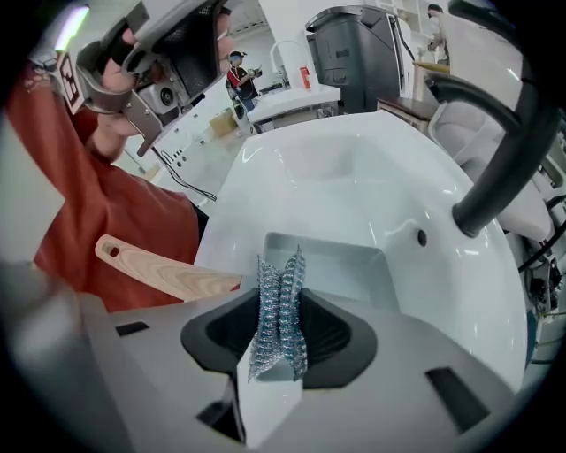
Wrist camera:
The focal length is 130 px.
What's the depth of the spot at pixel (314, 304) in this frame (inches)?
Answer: From where the picture was taken, the spot at pixel (314, 304) is about 2.9 inches away.
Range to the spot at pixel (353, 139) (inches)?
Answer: The photo places the spot at pixel (353, 139) at a depth of 9.3 inches.
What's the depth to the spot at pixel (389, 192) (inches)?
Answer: The distance between the camera and the spot at pixel (389, 192) comes out to 7.4 inches.
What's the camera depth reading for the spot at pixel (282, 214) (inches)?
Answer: From the lens, the spot at pixel (282, 214) is about 10.7 inches away.
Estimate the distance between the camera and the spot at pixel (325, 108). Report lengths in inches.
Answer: The estimated depth of the spot at pixel (325, 108) from the camera is 20.9 inches.
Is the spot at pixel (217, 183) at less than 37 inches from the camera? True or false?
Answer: false
